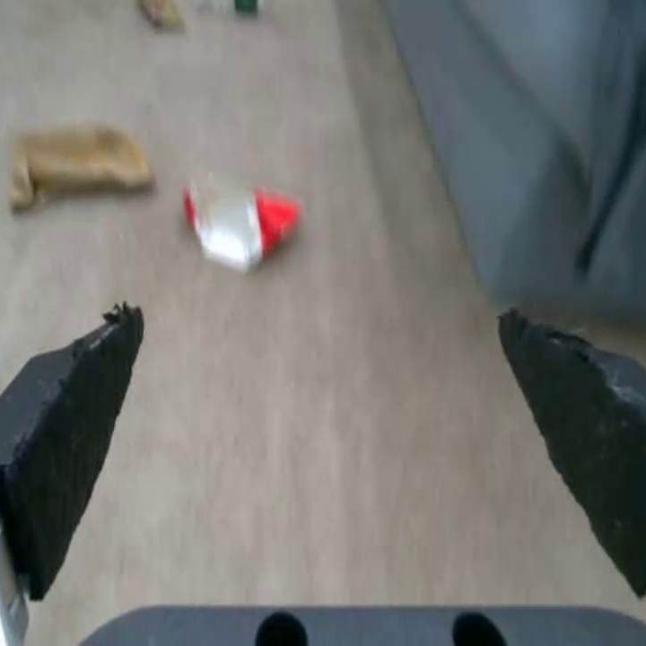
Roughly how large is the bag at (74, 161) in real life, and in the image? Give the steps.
Physical size ≈ 16.3 cm
Edges: (11, 173), (141, 150)
Size in the image = √((141 − 11)² + (173 − 150)²) = 132 px
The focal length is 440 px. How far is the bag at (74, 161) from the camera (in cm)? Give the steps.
Depth = focal length × physical size ÷ size in the image = 440 × 16.3 ÷ 132 = 54.3 cm
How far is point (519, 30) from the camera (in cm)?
46.3
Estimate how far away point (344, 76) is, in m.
0.873
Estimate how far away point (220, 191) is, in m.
0.526
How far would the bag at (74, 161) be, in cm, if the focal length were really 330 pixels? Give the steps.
Depth = focal length × physical size ÷ size in the image = 330 × 16.3 ÷ 132 = 40.8 cm
